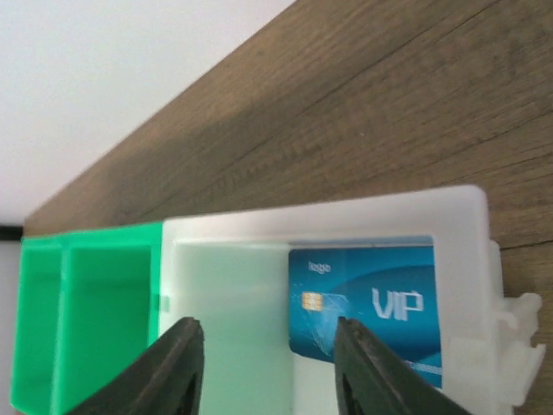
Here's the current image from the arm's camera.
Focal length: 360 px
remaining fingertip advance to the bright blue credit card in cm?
5.4 cm
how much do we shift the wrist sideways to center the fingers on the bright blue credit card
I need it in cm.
4.9 cm to the right
